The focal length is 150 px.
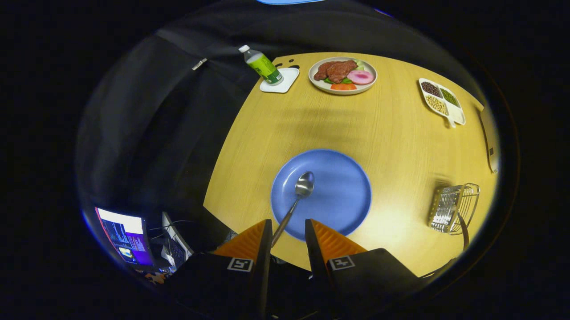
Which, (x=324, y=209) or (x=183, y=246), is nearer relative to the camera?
(x=324, y=209)

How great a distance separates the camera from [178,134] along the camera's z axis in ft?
2.02

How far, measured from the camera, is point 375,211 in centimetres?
23.4

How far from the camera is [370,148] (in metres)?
0.27

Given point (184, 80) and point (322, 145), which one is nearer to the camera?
point (322, 145)

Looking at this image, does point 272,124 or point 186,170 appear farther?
point 186,170

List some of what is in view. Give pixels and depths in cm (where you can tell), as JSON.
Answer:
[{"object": "round blue plate", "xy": [338, 195], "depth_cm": 27.3}, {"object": "white coaster", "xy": [285, 82], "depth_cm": 43.0}, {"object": "metal spoon", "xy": [299, 198], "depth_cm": 30.4}, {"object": "pale wooden table", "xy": [401, 146], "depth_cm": 23.7}, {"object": "wire cutlery holder", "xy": [454, 208]}, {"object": "bottle", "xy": [263, 66], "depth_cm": 34.1}]

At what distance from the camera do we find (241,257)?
0.242ft

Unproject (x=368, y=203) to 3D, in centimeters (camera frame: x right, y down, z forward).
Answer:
(14.6, 7.9, 22.8)

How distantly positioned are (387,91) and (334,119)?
0.19 meters

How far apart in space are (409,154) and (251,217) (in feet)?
1.35

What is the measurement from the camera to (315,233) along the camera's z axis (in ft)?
0.36

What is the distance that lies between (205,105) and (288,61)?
53.7 centimetres

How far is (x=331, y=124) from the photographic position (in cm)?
32.8

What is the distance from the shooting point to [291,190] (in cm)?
31.6

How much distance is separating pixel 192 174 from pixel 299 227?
767 millimetres

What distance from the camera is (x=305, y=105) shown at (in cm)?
37.6

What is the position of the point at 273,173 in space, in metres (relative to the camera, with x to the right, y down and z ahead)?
(-0.037, 0.020, 0.361)
